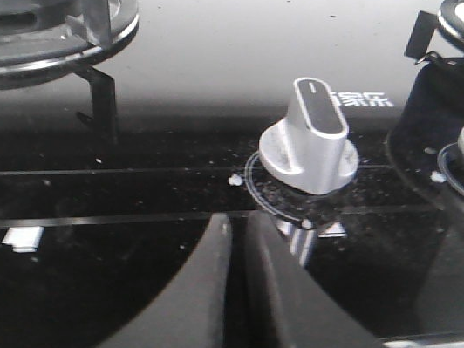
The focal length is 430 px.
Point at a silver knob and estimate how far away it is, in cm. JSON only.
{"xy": [311, 150], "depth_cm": 16.5}
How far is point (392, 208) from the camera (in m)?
0.188
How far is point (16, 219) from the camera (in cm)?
16.2
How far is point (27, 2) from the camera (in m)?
0.263
